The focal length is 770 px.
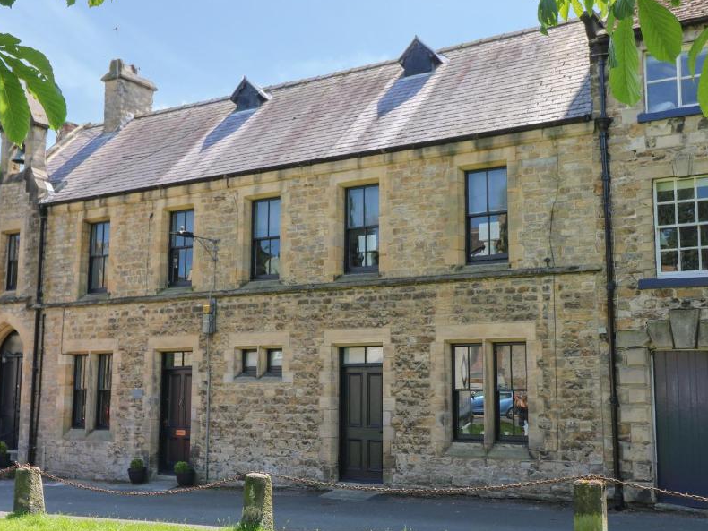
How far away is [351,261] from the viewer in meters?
15.3

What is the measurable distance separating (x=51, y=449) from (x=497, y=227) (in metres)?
11.8

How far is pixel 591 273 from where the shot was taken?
1237 cm

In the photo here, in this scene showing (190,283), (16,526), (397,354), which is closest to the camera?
(16,526)

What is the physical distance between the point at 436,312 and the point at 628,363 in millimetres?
3452

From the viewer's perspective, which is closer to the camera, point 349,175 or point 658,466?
point 658,466

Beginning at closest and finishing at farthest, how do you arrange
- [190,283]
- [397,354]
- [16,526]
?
[16,526]
[397,354]
[190,283]

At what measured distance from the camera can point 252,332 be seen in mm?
15714

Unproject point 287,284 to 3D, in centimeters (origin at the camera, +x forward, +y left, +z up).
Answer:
(1551, 134, -38)

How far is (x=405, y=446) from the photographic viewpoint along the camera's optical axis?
13650 mm

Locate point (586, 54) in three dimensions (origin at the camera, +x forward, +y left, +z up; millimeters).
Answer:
(14630, -4455, 4051)

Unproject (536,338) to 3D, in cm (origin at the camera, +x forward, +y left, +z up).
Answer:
(1269, -305, -121)

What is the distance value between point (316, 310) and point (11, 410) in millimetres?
9698

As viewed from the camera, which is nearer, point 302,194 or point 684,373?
point 684,373

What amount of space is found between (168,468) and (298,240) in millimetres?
5941

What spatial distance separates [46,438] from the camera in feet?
60.3

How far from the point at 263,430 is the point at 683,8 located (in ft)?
35.0

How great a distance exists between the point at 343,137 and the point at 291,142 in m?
1.40

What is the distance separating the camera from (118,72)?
905 inches

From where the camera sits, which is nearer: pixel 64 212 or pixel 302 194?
pixel 302 194

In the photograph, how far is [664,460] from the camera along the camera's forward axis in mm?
11583

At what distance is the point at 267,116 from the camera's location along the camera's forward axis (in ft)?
61.8

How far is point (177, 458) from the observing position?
16780mm
